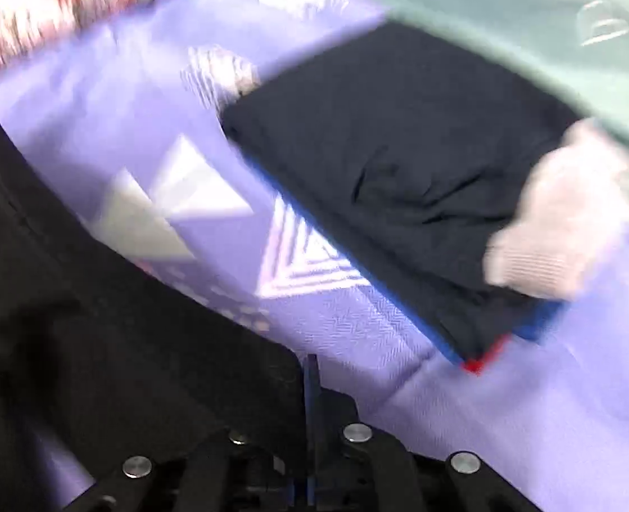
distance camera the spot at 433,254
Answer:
Roughly 14.6 centimeters.
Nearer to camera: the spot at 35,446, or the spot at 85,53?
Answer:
Going with the spot at 35,446.
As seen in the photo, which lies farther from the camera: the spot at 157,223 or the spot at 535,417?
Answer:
The spot at 157,223 is more distant.
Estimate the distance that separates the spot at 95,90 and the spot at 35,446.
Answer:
About 36.3 centimeters.
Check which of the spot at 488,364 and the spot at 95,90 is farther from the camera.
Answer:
The more distant is the spot at 95,90.
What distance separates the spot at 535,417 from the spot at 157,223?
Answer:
They're about 30.8 centimeters apart.
